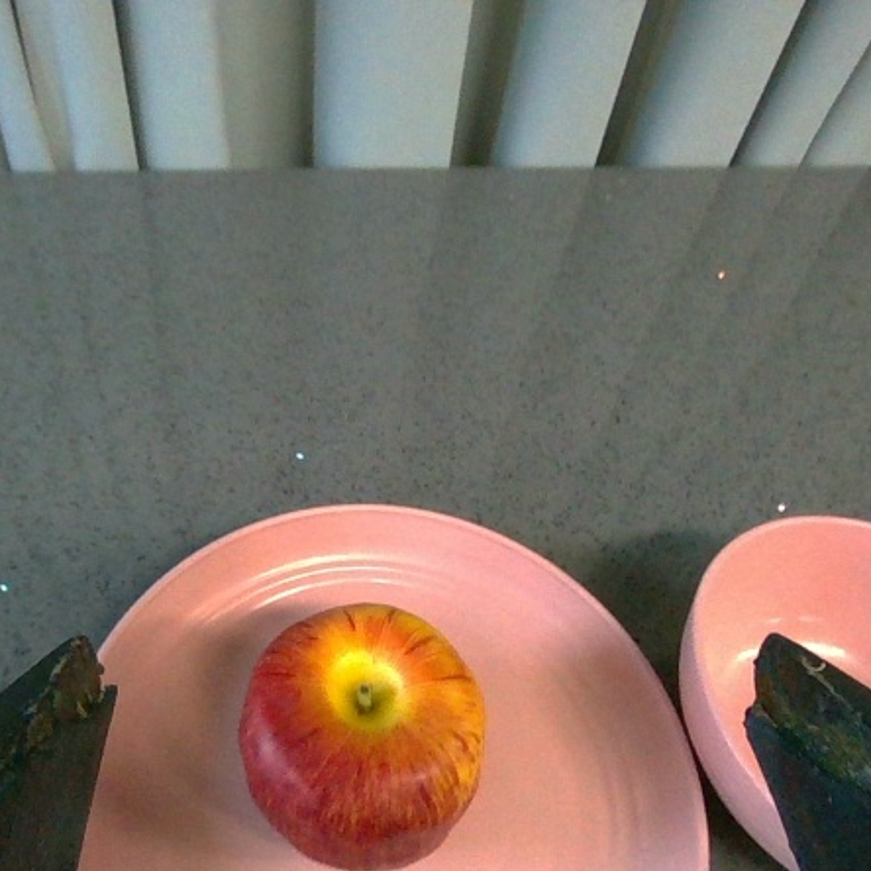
Input: Pick the one closer to the gripper's fingertips: the apple or the plate seen at (581, 842)?
(1) the plate (2) the apple
Output: (2)
Input: Would the gripper's fingertips need to travel 0.4 metres or less in a straight line to reach the bowl seen at (864, 593)?
(1) No (2) Yes
Output: (2)
